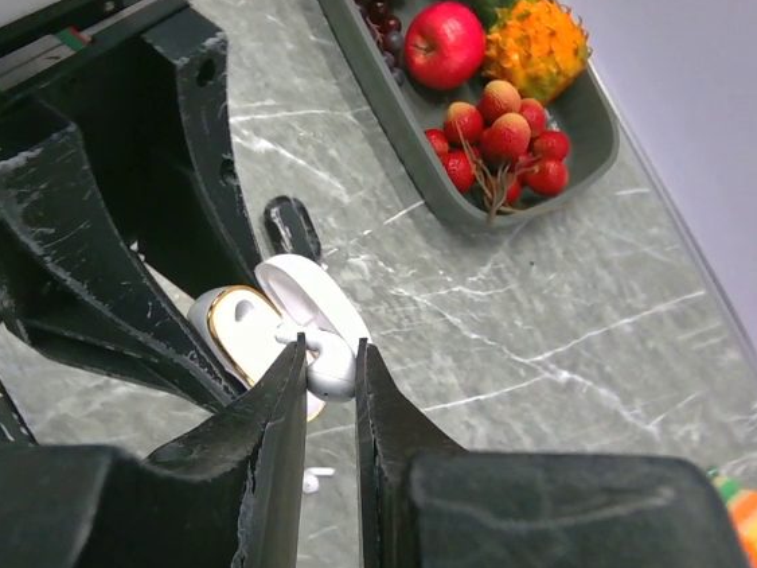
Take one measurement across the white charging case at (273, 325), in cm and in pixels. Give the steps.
Actual size ≈ 4.5 cm
Edges: (217, 356), (341, 290)
Size in the image = sqrt((341 - 217)^2 + (356 - 290)^2) = 140 px
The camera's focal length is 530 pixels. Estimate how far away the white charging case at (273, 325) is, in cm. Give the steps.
Distance from the camera = focal length * actual size / size in the image = 530 * 4.5 / 140 = 17.0 cm
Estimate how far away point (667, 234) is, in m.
0.668
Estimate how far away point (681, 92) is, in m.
0.625
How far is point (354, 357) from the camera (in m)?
0.142
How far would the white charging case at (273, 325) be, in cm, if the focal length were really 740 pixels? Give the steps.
Distance from the camera = focal length * actual size / size in the image = 740 * 4.5 / 140 = 23.8 cm
